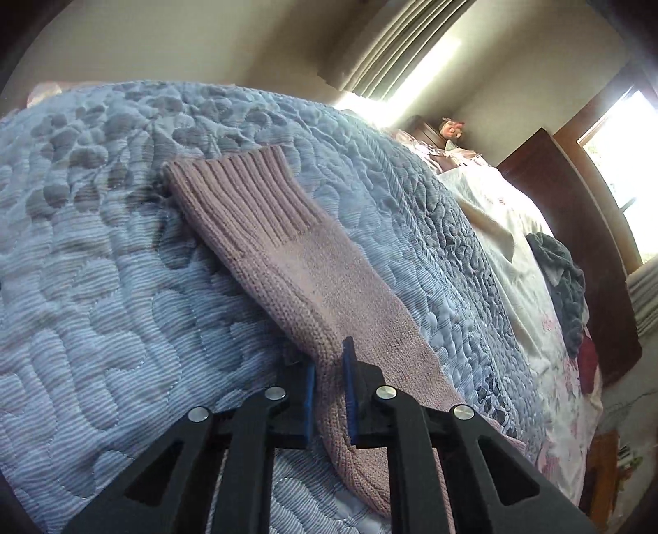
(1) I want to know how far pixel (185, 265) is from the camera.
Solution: 11 cm
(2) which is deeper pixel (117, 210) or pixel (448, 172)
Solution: pixel (448, 172)
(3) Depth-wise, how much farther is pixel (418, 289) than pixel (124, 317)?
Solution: 12 cm
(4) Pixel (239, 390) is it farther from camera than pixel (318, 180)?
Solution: nope
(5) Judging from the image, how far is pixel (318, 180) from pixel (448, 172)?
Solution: 42 cm
